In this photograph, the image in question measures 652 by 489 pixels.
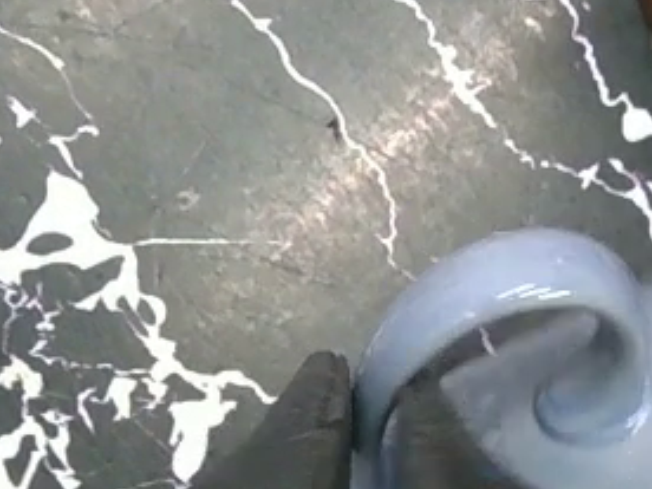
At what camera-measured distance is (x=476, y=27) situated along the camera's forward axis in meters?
0.217

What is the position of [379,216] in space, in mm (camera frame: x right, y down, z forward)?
(12, -6, 215)

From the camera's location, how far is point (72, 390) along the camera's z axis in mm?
216

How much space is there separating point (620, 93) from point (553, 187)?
0.97 inches

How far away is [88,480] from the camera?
0.703 ft

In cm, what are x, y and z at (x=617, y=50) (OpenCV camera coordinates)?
(6.2, -4.1, 21.4)

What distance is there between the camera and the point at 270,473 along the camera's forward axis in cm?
10.1

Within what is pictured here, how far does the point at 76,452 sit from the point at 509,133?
0.112 m

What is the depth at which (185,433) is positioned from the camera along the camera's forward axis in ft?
0.701

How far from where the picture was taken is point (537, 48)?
0.708ft

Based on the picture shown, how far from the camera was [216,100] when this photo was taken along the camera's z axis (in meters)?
0.220

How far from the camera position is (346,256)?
215 millimetres

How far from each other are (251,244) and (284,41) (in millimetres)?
44

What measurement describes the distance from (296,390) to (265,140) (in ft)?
0.309

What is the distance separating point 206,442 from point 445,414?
10.3 centimetres

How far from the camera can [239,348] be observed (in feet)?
0.704

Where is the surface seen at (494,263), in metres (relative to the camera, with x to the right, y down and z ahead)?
(0.023, 0.003, 0.139)
